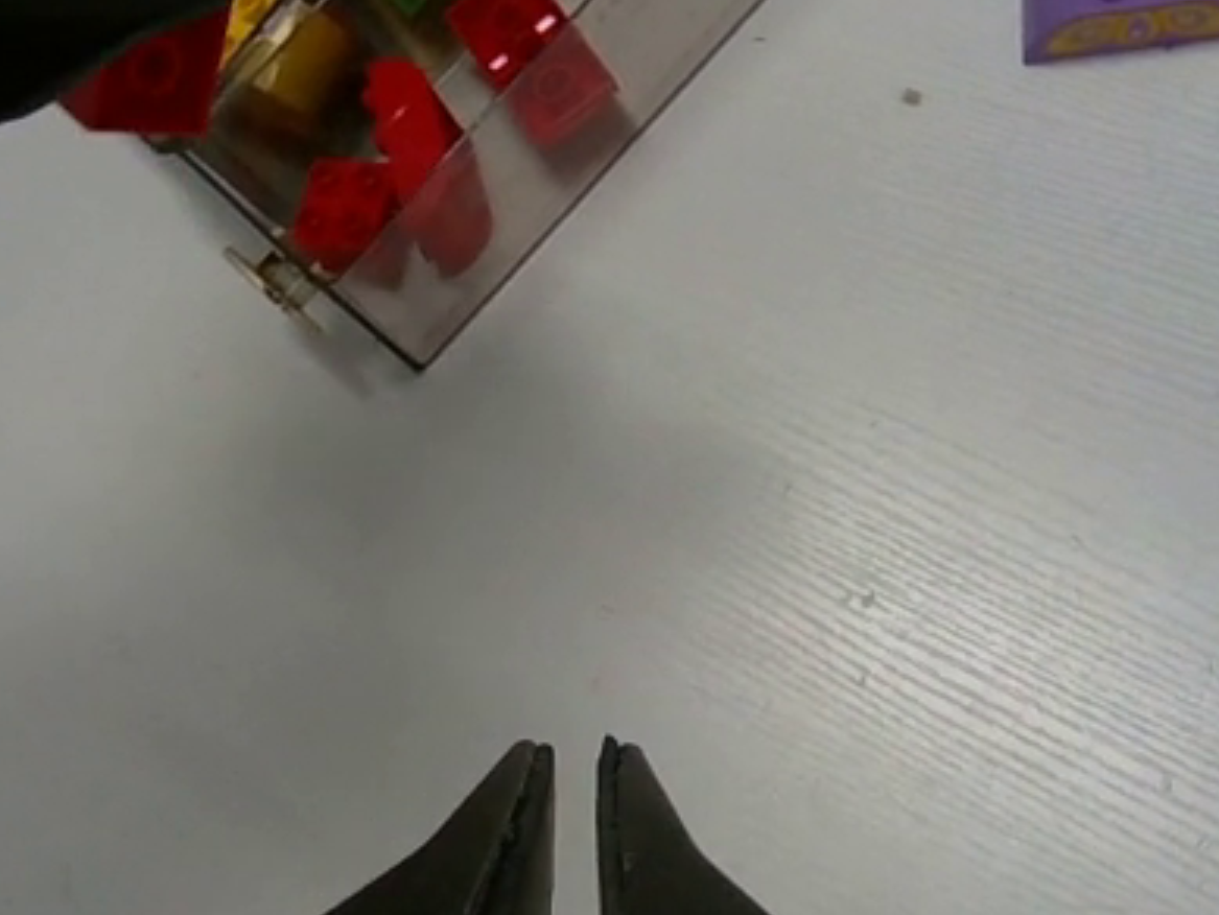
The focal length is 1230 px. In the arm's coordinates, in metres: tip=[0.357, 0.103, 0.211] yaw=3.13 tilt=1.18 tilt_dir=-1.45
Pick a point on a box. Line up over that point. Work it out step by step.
Box: at (568, 26)
Spot straight below the gripper: (817, 893)
Offset right in the picture ≈ -0.052 m
Offset up in the picture ≈ 0.236 m
Picture right, in the arm's axes = (cos(yaw), sin(yaw)) = (cos(3.13), sin(3.13)) = (-1.000, 0.012)
Picture up, in the arm's axes = (-sin(yaw), cos(yaw)) = (-0.012, -1.000)
Move = offset right * picture right + offset up * picture up = -0.052 * (-1.000, 0.012) + 0.236 * (-0.012, -1.000) = (0.049, -0.237) m
Target = tip + move = (0.357, 0.103) + (0.049, -0.237) = (0.406, -0.134) m
Distance to move = sqrt(0.049^2 + (-0.237)^2) = 0.242 m
Lined up before the move (within 0.02 m)? 0.242 >= 0.02, so no
